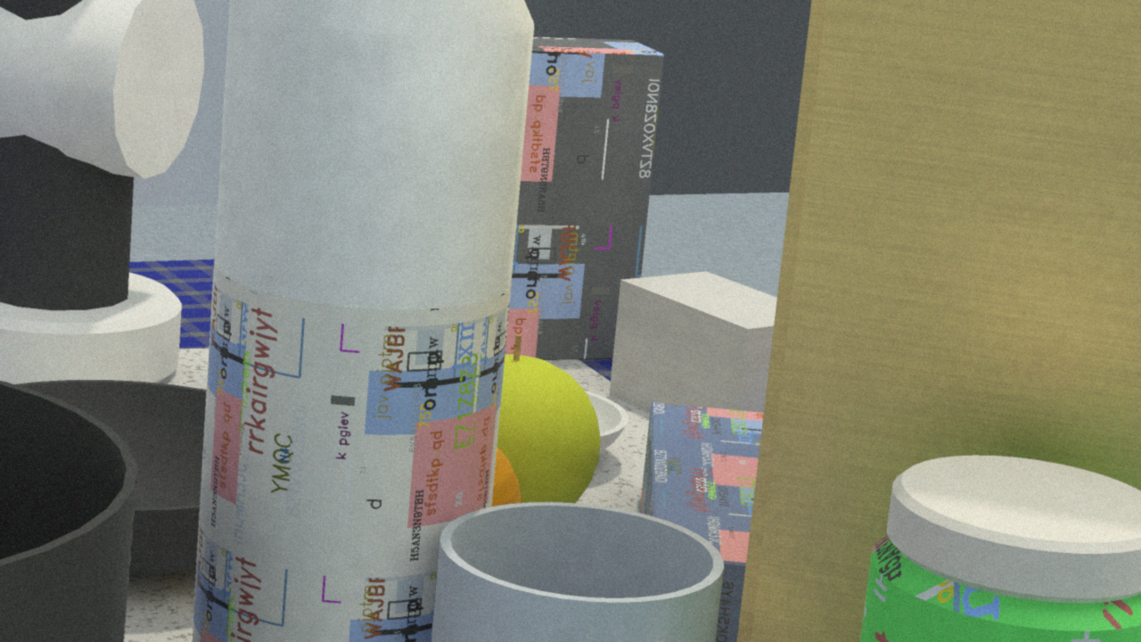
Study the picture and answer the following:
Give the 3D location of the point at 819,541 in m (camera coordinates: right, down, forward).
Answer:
(0.069, 0.061, 0.707)

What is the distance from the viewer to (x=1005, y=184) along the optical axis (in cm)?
67.2

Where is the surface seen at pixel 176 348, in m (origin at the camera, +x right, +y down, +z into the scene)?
(-0.181, 0.012, 1.165)

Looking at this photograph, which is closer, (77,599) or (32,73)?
(77,599)

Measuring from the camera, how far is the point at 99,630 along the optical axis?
25.72 inches

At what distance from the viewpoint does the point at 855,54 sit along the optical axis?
67.4 cm

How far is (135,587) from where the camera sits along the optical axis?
91.2 centimetres

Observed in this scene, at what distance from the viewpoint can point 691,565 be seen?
0.747 meters

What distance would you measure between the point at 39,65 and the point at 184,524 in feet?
0.960

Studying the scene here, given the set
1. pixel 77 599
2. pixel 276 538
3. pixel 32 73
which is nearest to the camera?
pixel 77 599

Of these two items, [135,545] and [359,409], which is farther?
[135,545]

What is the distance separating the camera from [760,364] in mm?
1136

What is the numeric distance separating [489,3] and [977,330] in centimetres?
16.3

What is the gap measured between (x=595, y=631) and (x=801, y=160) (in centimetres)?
14.0

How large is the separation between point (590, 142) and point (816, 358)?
1.801 feet

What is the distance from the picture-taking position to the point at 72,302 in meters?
1.132

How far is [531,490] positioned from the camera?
980 mm
